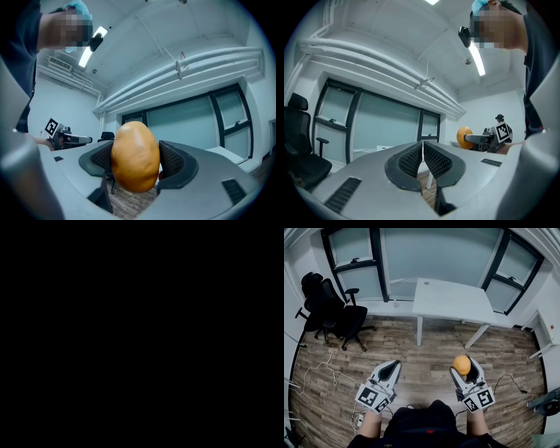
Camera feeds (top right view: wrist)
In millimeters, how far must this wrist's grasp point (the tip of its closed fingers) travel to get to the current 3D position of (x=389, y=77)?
1422

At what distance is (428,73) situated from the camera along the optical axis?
1999mm

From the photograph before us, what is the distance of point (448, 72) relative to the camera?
2.287 m

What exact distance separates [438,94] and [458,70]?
1.557 m

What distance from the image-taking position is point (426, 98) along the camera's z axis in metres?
1.834

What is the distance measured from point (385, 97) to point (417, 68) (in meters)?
1.213

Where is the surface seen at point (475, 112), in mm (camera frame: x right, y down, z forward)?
(2243, 137, 2311)

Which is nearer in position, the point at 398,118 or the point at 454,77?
the point at 398,118

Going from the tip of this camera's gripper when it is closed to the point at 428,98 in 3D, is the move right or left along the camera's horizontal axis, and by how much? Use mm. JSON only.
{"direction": "right", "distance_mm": 152}

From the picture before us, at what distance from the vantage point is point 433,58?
1813 mm

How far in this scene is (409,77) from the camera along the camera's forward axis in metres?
1.169

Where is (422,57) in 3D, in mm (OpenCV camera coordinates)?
(-16, -1723, 1796)

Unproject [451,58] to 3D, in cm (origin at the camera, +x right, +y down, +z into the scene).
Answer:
(94.5, -169.1, 174.2)

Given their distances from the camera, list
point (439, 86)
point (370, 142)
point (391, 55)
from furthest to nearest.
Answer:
point (439, 86)
point (391, 55)
point (370, 142)

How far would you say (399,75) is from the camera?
1.056 m

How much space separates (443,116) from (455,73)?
1.834 meters

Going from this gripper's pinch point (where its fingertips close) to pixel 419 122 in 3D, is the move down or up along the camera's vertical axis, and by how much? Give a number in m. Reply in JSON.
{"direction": "down", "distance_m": 0.347}

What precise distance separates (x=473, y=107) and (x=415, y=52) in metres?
3.078

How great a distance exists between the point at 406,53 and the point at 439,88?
1.474 metres

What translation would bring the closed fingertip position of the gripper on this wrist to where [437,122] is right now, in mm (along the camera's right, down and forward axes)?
(552, 484, 2395)

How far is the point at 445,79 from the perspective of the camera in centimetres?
262.8

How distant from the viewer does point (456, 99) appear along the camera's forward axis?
3.092 meters

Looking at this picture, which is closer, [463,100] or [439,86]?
[439,86]

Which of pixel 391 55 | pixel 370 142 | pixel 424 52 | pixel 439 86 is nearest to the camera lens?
pixel 370 142

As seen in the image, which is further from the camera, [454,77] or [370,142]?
[454,77]

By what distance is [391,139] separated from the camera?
141.7 cm

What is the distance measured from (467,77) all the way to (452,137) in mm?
2670
